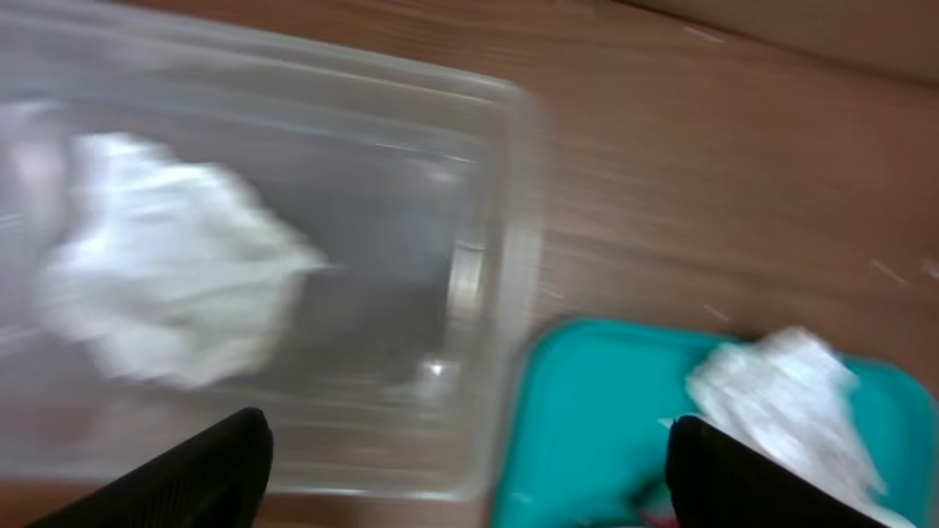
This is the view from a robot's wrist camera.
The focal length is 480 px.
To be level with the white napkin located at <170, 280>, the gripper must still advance 162 millimeters.
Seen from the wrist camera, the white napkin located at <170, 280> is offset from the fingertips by 167 millimeters left.
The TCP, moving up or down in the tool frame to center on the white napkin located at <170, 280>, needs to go 51 millimeters down.
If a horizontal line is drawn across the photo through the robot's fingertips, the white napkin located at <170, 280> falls above it.
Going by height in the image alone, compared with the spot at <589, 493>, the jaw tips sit higher.
